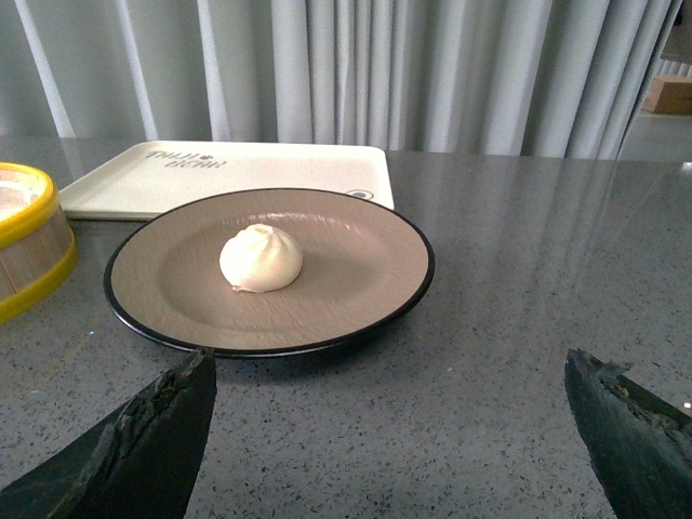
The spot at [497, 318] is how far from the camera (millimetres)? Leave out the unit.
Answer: 319
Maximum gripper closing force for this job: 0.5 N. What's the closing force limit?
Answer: The closing force limit is 0.5 N.
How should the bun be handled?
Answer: Grip it gently around its sides so that it isn't squashed.
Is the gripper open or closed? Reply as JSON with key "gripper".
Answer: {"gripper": "open"}
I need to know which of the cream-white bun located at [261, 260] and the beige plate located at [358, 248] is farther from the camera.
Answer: beige plate
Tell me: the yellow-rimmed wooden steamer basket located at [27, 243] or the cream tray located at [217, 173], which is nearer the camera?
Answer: yellow-rimmed wooden steamer basket
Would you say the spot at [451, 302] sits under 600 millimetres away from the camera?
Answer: yes
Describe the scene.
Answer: A pale bun sits on a round, dark-rimmed plate on a grey speckled table. A cream rectangular tray lies behind the plate, and part of a yellow-rimmed round container shows at the left edge. Light grey curtains hang in the background, and two dark gripper fingers reach in from the bottom corners.
